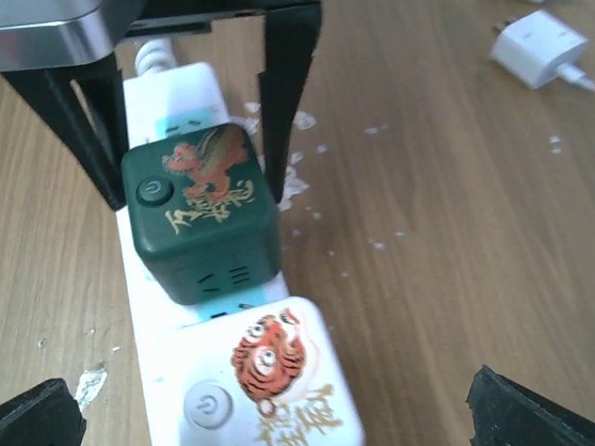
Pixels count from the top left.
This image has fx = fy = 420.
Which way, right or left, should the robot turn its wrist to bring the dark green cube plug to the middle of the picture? Left.
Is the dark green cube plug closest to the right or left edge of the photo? Left.
